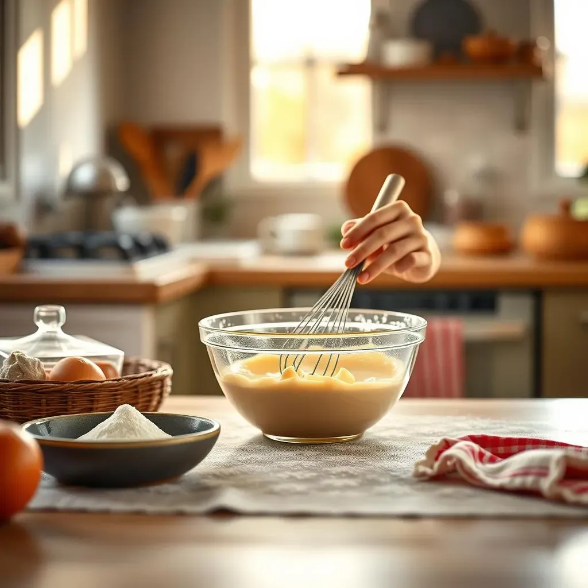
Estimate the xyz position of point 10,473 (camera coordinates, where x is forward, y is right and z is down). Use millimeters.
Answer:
(745, -225, 142)

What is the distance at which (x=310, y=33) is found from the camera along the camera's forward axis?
12.0 feet

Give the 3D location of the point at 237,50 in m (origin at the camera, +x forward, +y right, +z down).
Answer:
(3.66, -0.22, -0.95)

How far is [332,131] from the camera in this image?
3686 millimetres

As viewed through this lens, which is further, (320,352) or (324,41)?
(324,41)

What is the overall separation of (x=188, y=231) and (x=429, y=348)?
153 centimetres

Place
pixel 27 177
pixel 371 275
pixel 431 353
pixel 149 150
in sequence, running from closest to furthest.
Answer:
pixel 371 275 < pixel 431 353 < pixel 27 177 < pixel 149 150

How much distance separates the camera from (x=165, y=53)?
3.62 metres

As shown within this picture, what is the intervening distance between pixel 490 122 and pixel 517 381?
1.21 meters

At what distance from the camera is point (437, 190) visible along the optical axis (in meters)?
3.63

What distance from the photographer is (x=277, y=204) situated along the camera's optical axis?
3707 mm

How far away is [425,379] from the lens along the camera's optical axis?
2064 millimetres

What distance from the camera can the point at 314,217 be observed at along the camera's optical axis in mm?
3555

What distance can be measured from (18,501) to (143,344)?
150cm

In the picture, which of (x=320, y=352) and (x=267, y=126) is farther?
(x=267, y=126)

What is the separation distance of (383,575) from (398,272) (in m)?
0.74

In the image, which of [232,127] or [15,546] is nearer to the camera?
[15,546]

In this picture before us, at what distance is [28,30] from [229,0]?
41.4 inches

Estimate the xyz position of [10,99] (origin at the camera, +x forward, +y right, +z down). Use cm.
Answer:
(266, -80, -55)

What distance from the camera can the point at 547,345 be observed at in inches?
109

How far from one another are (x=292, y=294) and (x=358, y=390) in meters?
1.82

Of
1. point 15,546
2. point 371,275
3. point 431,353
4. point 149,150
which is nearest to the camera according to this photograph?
point 15,546

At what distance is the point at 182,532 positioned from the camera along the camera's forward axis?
770mm
